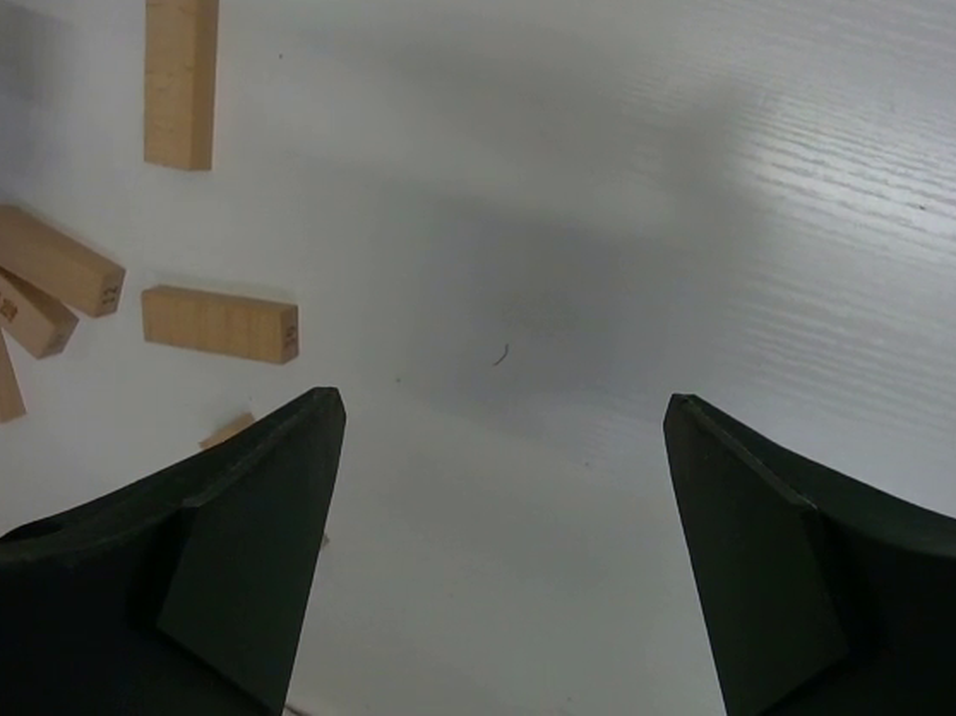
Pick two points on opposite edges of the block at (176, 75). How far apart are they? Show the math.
Actual span ≈ 2.8 cm
Opposite edges: (146, 74), (215, 77)
Span in the image = √((215 - 146)² + (77 - 74)²) = 69 px
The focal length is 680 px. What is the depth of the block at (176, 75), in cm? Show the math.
Distance = focal length × actual span / span in the image = 680 × 2.8 / 69 = 27.6 cm
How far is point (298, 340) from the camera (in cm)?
30.6
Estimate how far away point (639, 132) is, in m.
0.246
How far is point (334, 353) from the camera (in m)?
0.303
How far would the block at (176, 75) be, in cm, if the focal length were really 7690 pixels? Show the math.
Distance = focal length × actual span / span in the image = 7690 × 2.8 / 69 = 312.1 cm
